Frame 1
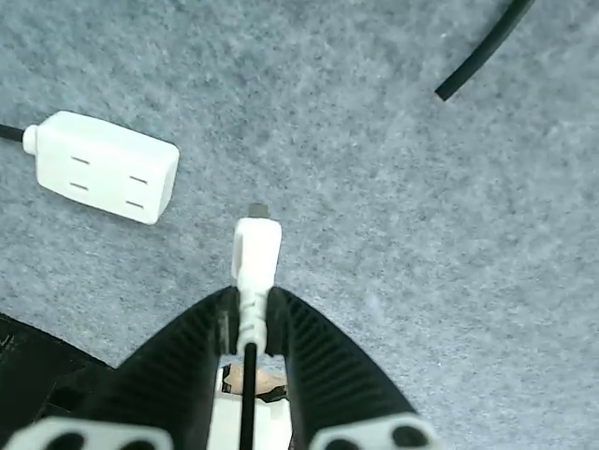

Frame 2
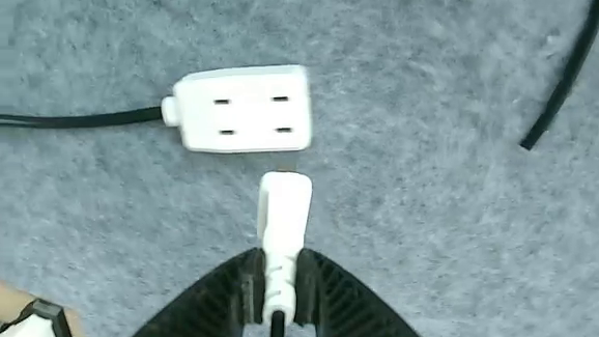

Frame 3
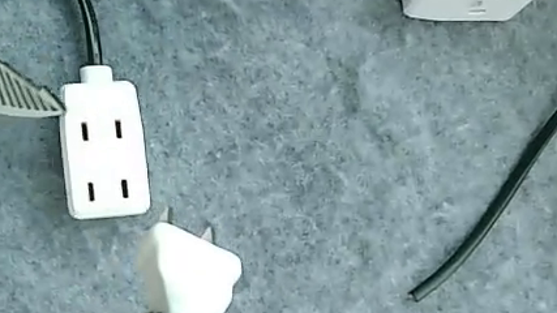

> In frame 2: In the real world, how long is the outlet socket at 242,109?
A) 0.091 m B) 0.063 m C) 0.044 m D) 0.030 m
B)
